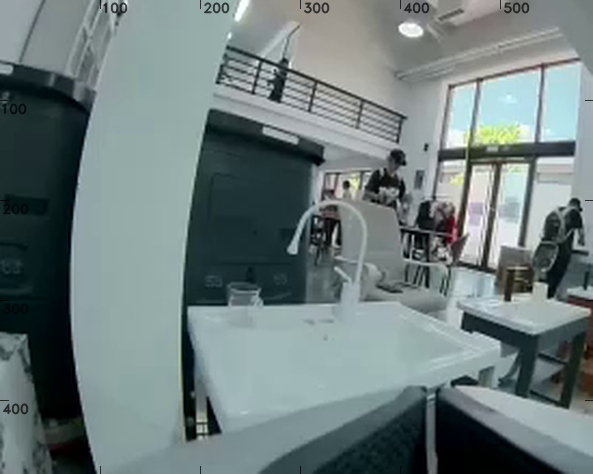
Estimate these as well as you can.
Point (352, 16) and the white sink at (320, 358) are 7014 millimetres apart.
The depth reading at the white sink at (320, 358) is 755 millimetres.
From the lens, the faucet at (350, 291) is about 995 millimetres away.
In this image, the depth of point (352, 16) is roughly 5865 millimetres.
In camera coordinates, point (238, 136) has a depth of 1008 millimetres.
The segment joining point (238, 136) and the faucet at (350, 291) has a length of 577 millimetres.
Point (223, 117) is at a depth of 918 millimetres.
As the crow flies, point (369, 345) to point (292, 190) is 583 millimetres.
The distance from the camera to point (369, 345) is 862 millimetres.
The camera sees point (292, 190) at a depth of 1157 millimetres.
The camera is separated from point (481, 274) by 5276 millimetres.
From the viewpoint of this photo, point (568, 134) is 4027 millimetres away.
